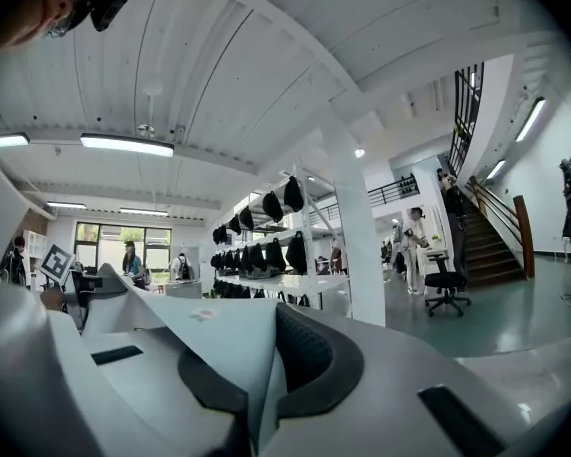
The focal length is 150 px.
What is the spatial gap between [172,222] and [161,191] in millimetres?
1888

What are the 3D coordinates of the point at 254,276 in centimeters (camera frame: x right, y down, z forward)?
(-36.3, 56.6, 171.8)

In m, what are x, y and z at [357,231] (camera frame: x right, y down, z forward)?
(0.596, 0.025, 1.194)

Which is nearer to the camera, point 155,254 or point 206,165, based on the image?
point 206,165

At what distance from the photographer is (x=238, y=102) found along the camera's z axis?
4.310ft

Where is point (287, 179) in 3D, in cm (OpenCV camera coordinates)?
(1.6, -37.5, 112.9)

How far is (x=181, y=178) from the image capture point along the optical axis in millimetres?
2475

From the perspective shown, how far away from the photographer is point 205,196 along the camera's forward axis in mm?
3338

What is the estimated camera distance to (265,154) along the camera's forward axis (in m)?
2.265

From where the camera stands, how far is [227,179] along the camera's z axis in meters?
2.791

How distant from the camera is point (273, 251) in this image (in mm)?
1108

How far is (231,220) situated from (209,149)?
1.179 metres

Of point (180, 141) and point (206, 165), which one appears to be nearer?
point (180, 141)

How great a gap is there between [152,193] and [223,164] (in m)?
2.179

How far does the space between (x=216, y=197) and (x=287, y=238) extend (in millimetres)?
3007

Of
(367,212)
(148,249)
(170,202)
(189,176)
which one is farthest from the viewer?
(148,249)

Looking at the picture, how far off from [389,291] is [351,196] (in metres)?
2.678

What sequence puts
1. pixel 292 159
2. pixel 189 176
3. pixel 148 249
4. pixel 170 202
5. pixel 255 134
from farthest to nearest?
1. pixel 148 249
2. pixel 170 202
3. pixel 189 176
4. pixel 292 159
5. pixel 255 134

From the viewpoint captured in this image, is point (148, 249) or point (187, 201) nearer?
point (187, 201)

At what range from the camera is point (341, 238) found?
4.140 feet

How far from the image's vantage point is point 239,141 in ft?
6.263

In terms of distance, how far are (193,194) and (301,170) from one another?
308.5 centimetres

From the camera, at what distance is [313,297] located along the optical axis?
34.85 inches
